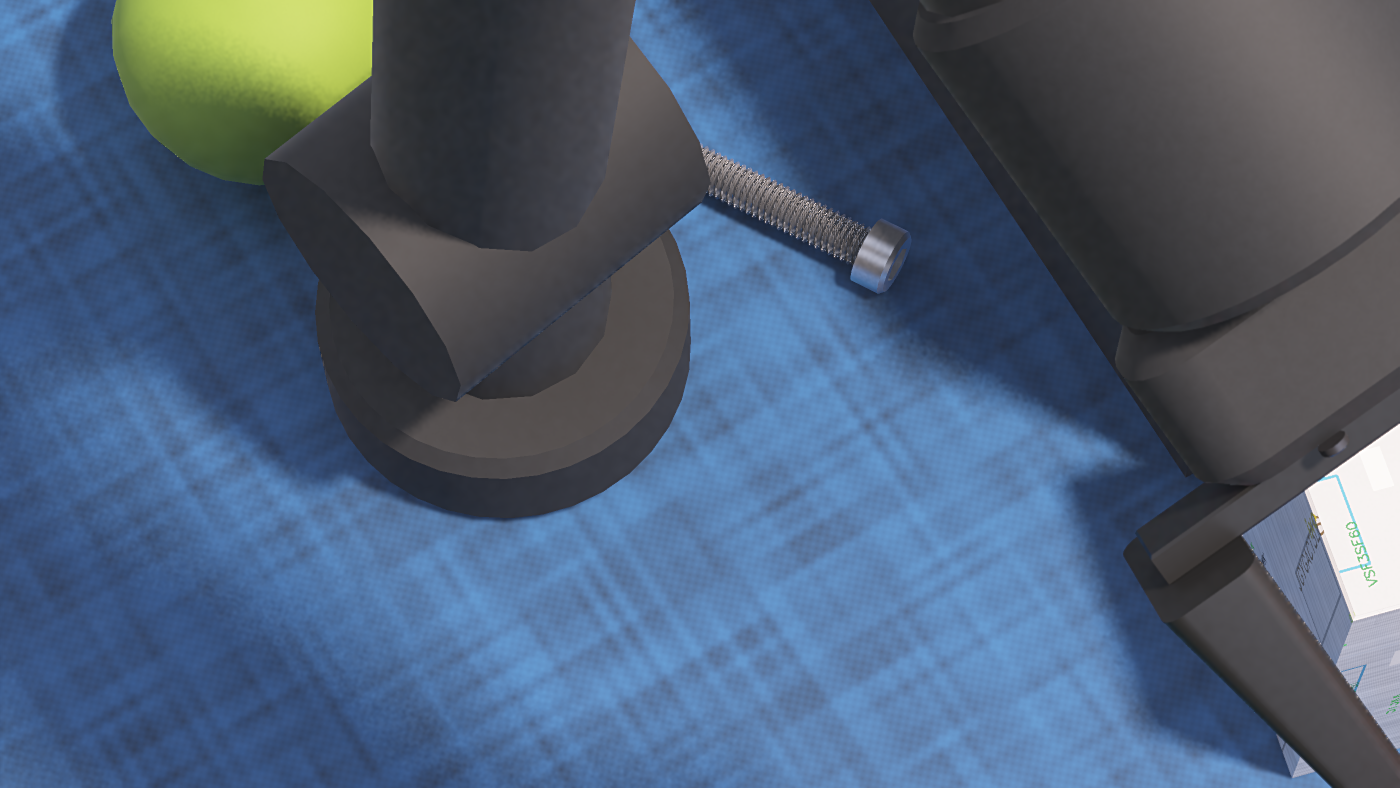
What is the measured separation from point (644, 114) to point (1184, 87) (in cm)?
40.0

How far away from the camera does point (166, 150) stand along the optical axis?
112.7 centimetres

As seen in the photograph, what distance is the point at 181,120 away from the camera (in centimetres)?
107.4

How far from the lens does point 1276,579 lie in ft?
3.31

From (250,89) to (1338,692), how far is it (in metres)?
0.49

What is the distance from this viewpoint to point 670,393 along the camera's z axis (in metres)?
1.07

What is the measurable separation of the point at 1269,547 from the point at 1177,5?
0.44 meters

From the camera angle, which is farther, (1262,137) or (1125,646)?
(1125,646)

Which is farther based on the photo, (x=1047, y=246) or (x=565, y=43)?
(x=1047, y=246)

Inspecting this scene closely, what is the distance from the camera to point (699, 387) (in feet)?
3.60

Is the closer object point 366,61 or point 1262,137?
point 1262,137

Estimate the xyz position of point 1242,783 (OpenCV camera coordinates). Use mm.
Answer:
(139, 100, 1051)

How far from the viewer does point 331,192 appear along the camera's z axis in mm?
965

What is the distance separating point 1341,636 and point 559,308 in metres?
0.20

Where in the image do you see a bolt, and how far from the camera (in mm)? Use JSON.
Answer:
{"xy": [812, 222], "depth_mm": 1102}

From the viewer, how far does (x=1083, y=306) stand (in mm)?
1096

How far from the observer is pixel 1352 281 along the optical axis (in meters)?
0.62

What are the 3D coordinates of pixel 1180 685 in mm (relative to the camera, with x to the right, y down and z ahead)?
(124, 75, 1062)
